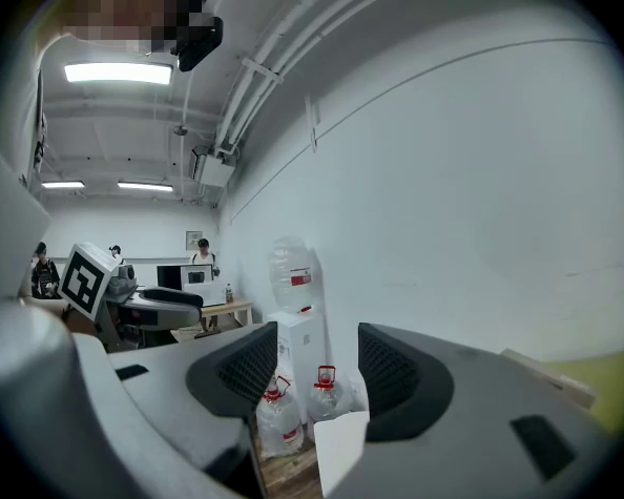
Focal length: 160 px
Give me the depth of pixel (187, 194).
375.3 cm.
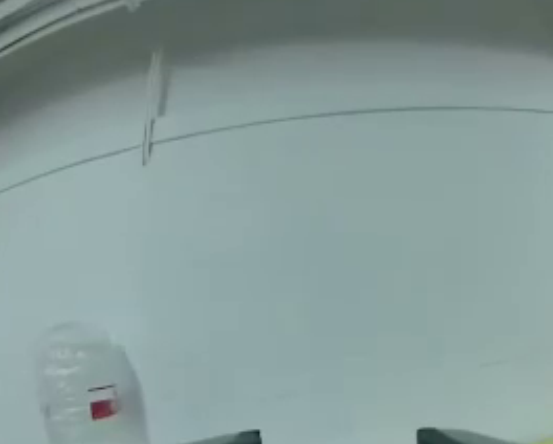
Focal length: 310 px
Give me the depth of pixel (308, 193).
124.2 cm.
